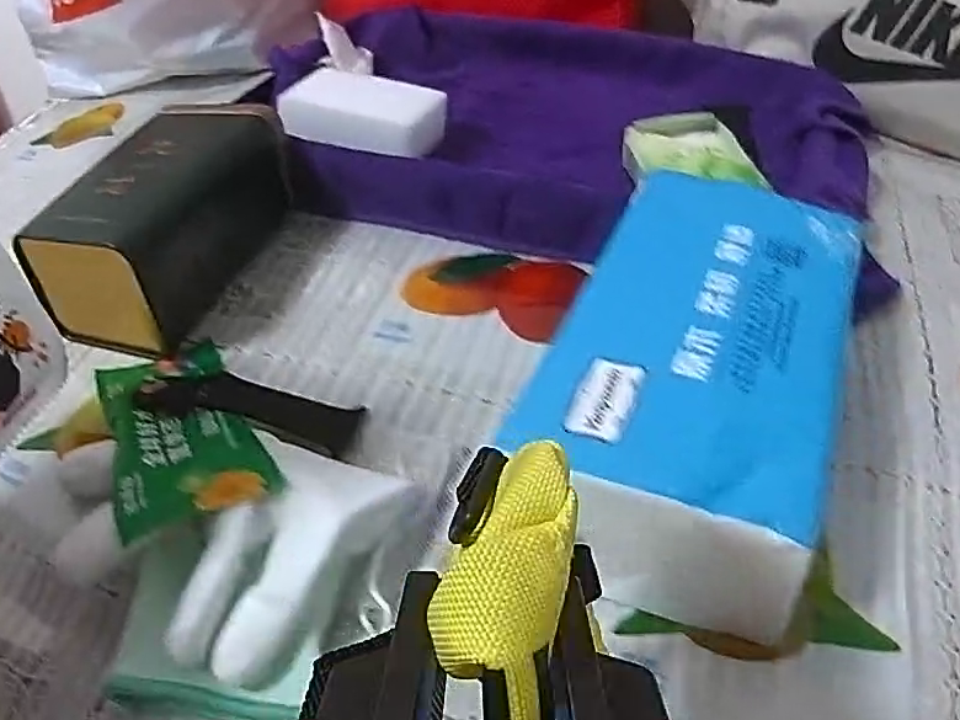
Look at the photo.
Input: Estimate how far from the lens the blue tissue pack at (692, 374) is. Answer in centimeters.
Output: roughly 20.2 cm
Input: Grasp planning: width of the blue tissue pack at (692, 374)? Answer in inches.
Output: roughly 3.3 in
